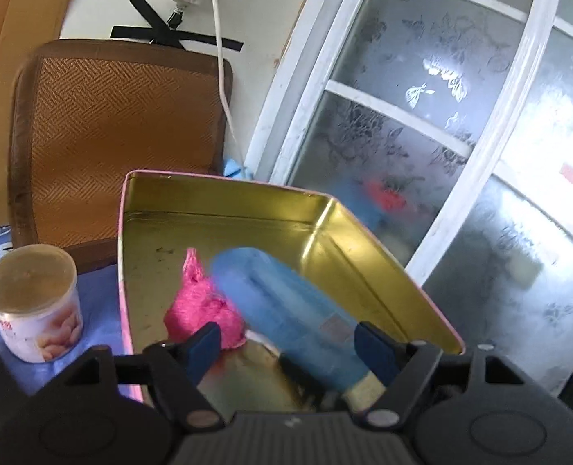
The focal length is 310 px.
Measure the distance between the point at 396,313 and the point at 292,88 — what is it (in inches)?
18.08

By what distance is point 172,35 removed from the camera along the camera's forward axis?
363 millimetres

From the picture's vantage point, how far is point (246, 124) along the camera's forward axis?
1.934ft

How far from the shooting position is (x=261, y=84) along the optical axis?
555 millimetres

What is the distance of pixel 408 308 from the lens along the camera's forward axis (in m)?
0.338

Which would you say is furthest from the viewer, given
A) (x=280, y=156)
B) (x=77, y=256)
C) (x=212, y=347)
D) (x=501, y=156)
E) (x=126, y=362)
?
(x=280, y=156)

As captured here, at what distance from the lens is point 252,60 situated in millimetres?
506

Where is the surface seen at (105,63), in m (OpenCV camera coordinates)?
(-0.236, -0.228, 0.303)

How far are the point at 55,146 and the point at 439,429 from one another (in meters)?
0.452

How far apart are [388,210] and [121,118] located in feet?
1.499

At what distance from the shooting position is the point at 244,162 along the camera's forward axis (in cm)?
64.2

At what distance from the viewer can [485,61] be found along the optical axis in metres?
0.349

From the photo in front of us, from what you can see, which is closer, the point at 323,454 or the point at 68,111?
the point at 323,454

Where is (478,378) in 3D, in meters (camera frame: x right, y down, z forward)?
(0.052, 0.038, 0.064)

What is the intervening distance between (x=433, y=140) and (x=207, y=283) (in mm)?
411

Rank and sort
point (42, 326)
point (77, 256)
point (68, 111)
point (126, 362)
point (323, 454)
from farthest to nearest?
point (68, 111) → point (77, 256) → point (42, 326) → point (126, 362) → point (323, 454)

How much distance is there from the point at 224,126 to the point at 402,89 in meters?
0.323

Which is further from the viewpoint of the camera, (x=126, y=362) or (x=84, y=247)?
(x=84, y=247)

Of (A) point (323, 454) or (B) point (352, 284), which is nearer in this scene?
(A) point (323, 454)

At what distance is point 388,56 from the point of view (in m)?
0.461

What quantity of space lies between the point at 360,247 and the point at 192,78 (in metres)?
0.360

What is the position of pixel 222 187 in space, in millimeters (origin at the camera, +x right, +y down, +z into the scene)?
(-83, -58, 387)

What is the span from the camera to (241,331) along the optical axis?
0.245m
